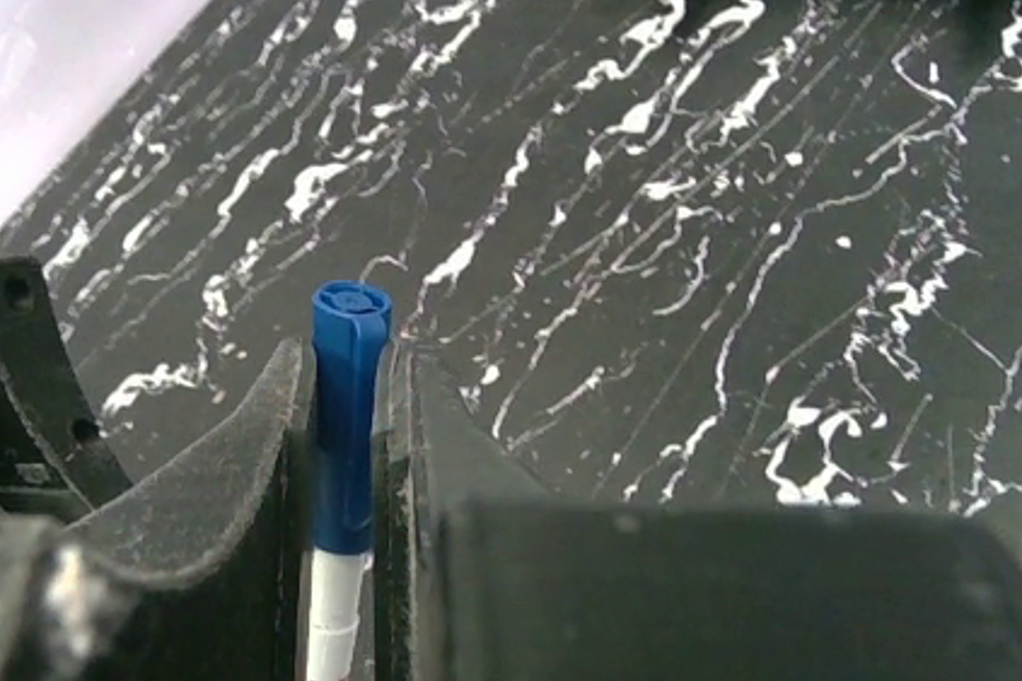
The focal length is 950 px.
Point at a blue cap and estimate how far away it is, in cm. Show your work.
Pixel: (351, 312)
Endpoints: (351, 283), (351, 554)
Span in pixels = 554 - 283 = 271 px
Physical span: about 4.3 cm
Depth = focal length * physical span / span in pixels = 950 * 4.3 / 271 = 15.1 cm
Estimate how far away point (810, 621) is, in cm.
3.2
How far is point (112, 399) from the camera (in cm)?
50.5
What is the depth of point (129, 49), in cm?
73.4
